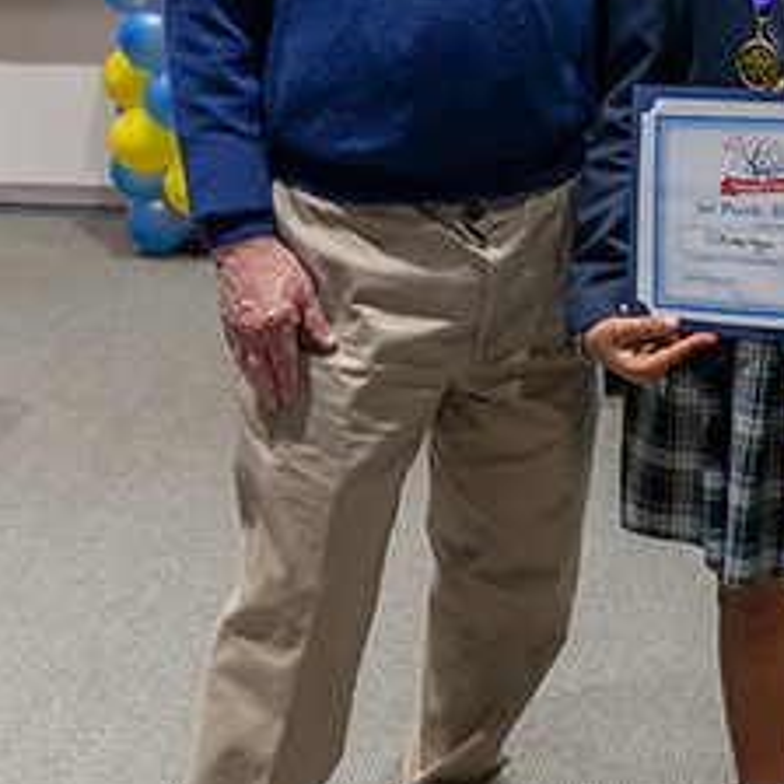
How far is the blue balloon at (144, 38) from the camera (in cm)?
376.2
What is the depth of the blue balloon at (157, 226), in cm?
400.0
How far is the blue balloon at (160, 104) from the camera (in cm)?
371.9
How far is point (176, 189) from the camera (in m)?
3.901
